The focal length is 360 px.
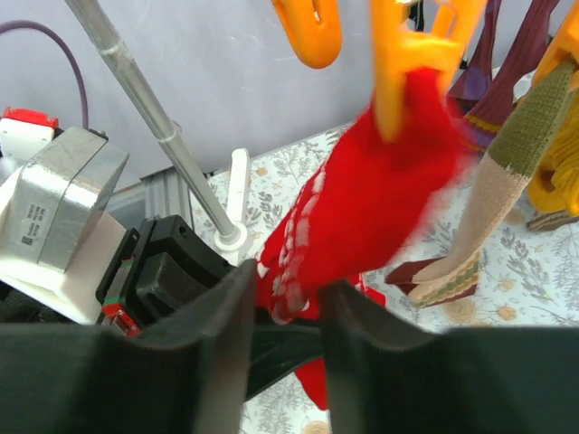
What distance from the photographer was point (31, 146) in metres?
0.141

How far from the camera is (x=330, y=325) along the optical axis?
94mm

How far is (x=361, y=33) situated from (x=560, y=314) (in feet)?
1.596

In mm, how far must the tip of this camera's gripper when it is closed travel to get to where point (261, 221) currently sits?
452

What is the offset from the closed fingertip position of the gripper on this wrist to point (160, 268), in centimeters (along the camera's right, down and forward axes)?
(-5.5, 0.1, 0.6)

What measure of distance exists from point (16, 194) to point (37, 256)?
0.080 ft

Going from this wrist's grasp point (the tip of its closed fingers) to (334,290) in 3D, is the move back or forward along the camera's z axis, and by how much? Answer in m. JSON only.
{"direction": "back", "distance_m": 0.043}

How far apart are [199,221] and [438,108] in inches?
23.05

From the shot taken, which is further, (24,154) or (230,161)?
(230,161)

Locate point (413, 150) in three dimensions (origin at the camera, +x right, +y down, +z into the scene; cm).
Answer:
(3.2, -1.8, 9.1)

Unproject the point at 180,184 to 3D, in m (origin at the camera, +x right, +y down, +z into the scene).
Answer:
(-0.214, -0.071, 0.694)

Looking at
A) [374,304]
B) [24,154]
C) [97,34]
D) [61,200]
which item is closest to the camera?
[374,304]

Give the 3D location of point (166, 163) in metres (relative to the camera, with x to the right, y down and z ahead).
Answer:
(-0.242, -0.114, 0.699)

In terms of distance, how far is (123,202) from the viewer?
2.322ft

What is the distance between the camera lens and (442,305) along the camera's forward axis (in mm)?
459

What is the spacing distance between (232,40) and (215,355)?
0.556m

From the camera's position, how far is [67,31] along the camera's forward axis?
1.552 feet

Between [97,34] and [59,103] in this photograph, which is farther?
[59,103]

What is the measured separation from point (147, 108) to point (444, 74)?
30.7 centimetres

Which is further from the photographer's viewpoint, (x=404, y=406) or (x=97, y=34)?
(x=97, y=34)

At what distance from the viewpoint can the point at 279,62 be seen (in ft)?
1.888

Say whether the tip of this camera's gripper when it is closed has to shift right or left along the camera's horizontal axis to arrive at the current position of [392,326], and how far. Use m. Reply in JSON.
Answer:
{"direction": "right", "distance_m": 0.024}

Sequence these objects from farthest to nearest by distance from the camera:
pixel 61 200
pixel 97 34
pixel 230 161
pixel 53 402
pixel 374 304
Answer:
pixel 230 161, pixel 97 34, pixel 61 200, pixel 374 304, pixel 53 402

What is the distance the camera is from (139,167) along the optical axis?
69.1 cm

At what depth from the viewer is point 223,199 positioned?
0.645m

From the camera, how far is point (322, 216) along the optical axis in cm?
11.5

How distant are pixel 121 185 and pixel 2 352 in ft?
2.481
